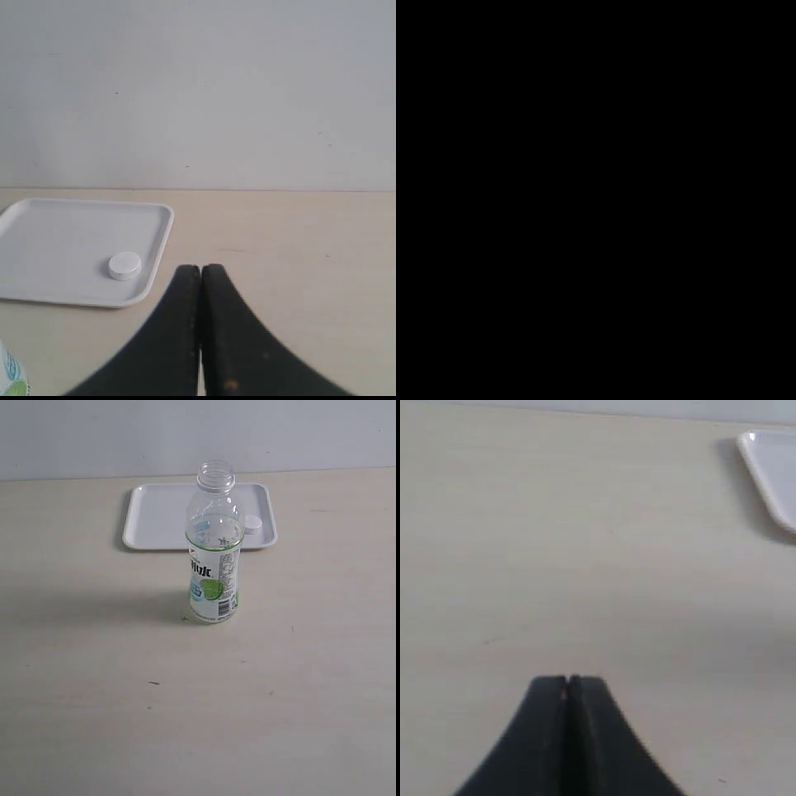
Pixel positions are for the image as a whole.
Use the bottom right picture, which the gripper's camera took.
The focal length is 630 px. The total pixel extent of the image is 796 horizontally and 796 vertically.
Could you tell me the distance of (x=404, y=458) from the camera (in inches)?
21.38

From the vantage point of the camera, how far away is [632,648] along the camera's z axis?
39.0 centimetres

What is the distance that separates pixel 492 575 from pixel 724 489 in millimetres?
239

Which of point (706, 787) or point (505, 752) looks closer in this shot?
point (505, 752)

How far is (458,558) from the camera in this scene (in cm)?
44.1

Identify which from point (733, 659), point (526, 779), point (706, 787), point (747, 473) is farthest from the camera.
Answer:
point (747, 473)

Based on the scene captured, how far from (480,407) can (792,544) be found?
35.0 cm

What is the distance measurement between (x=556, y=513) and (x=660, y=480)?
0.115m

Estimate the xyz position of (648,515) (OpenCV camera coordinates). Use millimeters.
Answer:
(41, -67, 512)

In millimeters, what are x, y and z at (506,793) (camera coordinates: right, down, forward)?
(-11, 23, 76)

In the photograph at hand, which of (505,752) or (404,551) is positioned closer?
(505,752)

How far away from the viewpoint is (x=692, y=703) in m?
0.362

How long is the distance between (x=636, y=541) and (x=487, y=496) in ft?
0.424

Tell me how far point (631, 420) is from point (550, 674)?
379 millimetres

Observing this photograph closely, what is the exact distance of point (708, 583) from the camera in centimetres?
44.9

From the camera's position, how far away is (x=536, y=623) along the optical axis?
0.398 meters

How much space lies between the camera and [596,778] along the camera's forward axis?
8.0cm

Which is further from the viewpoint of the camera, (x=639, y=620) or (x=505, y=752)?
(x=639, y=620)

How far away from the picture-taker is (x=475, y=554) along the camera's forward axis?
447 mm

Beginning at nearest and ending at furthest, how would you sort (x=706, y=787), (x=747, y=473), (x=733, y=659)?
(x=706, y=787) → (x=733, y=659) → (x=747, y=473)

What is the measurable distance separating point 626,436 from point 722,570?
226 millimetres

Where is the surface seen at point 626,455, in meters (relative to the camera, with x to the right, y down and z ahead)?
(0.027, -0.135, 0.591)

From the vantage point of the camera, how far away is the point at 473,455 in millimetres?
561
